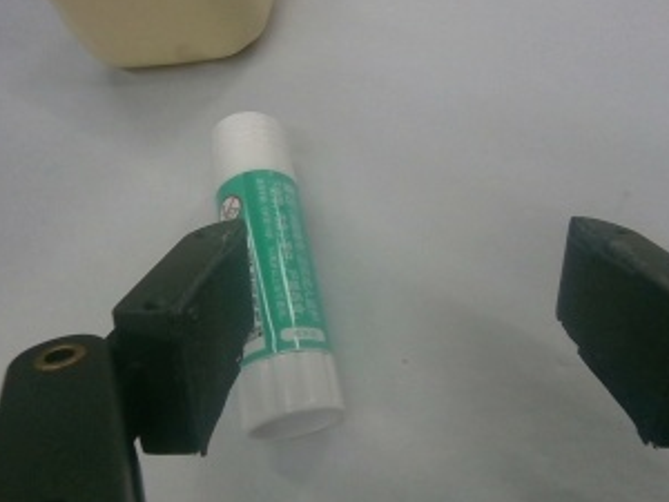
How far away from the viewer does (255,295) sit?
0.123 meters

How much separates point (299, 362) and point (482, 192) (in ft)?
0.261

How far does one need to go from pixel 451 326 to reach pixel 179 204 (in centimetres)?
10.5

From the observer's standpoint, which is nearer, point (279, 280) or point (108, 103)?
point (279, 280)

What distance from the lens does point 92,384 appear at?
0.211 feet

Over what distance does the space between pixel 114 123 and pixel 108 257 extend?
0.215 ft

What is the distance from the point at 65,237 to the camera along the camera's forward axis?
0.591ft

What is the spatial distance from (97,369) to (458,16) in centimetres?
18.5

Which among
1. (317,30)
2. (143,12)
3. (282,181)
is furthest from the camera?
(317,30)

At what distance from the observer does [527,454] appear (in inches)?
4.43

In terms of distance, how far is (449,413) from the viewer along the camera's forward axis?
12.1 cm

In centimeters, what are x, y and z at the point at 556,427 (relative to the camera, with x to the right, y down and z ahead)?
(5.4, 4.3, 11.4)

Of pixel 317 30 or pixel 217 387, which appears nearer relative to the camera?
pixel 217 387

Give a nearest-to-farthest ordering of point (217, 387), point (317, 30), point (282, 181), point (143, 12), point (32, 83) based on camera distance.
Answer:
point (217, 387), point (282, 181), point (143, 12), point (317, 30), point (32, 83)

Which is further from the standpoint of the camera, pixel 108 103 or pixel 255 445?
pixel 108 103

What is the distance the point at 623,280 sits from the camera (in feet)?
0.258

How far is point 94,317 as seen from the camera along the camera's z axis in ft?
0.527

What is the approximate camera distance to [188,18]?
18.5cm

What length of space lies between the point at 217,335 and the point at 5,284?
0.133 m

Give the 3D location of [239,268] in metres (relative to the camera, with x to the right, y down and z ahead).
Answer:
(-0.018, 0.004, 0.096)

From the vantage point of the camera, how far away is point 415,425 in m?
0.122

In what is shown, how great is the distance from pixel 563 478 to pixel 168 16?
0.197m

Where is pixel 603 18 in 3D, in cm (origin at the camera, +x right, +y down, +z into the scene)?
(10.0, -8.7, 17.3)
